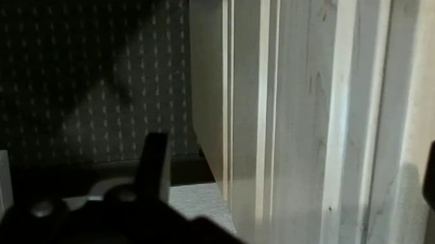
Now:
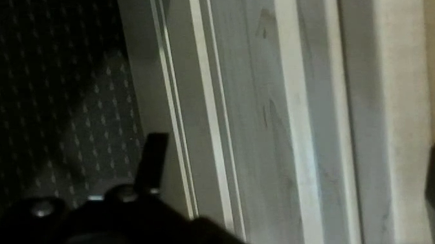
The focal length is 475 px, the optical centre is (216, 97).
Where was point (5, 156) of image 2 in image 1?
[64, 68]
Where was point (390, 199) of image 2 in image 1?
[397, 171]
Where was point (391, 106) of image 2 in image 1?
[414, 102]
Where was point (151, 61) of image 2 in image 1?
[212, 8]
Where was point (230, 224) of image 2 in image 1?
[261, 166]
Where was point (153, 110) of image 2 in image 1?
[204, 52]
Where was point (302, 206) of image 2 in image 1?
[327, 163]
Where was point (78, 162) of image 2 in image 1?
[127, 85]
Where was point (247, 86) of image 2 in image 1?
[300, 56]
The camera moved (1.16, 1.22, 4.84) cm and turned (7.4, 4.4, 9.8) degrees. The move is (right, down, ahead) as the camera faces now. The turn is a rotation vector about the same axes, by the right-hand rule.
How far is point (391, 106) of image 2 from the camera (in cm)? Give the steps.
Match in image 1: (414, 102)
Lens distortion: small
With the camera's turn undone = (414, 102) rotated by (-7.4, -4.4, -9.8) degrees = (377, 132)
Shift in y = 132 - 106 = 26 px
Pixels from centre = 132 - 97 = 35 px
Depth = (focal length * move down - pixels from centre * move ahead) / shift = (475 * 1.22 - 35 * 4.84) / 26 = (579.5 - 169.4) / 26 = 410.1 / 26 = 15.8 cm
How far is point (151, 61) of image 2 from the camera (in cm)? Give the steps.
Match in image 1: (212, 8)
Lens distortion: small
With the camera's turn undone = (212, 8) rotated by (-7.4, -4.4, -9.8) degrees = (166, 75)
Shift in x = 166 - 151 = 15 px
Pixels from centre = 166 - 216 = -50 px
Depth = (focal length * move right - pixels from centre * move ahead) / shift = (475 * 1.16 - (-50) * 4.84) / 15 = (551 - (-242)) / 15 = 793 / 15 = 52.9 cm
